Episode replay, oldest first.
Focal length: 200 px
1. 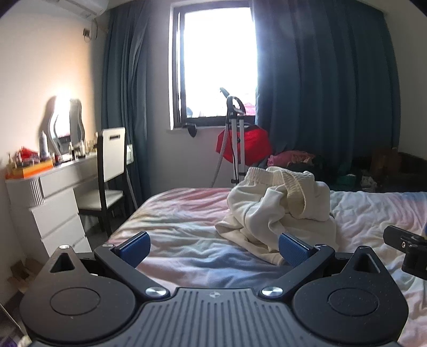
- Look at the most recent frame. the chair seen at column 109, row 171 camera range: 4.1 feet.
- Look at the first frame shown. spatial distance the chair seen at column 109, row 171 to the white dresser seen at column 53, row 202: 1.6 feet.
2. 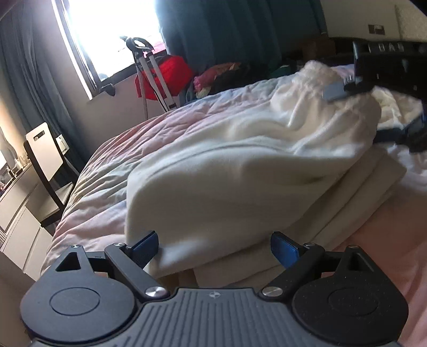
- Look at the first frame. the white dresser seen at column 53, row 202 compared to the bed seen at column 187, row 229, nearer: The bed.
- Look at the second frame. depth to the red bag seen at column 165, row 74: 3.8 feet.
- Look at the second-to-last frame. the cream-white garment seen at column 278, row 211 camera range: 1.4 feet.
